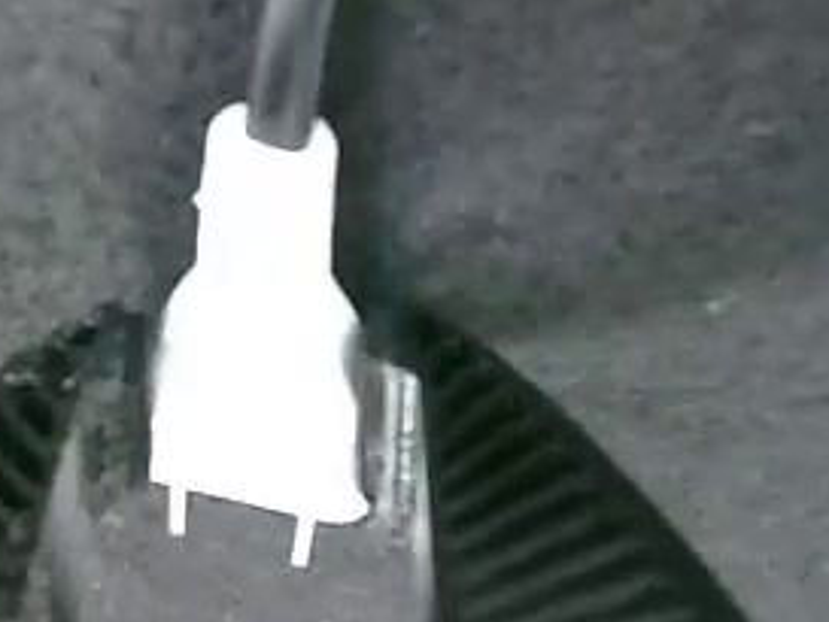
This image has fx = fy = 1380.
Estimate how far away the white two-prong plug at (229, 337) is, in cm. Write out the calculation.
Real span ≈ 1.7 cm
Edge pixels: (159, 342), (356, 329)
Apparent span = √((356 − 159)² + (342 − 329)²) = 197 px
Distance = focal length × real span / apparent span = 1380 × 1.7 / 197 = 11.9 cm
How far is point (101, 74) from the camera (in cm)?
10.6
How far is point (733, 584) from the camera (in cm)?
15.4
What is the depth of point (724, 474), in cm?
14.0
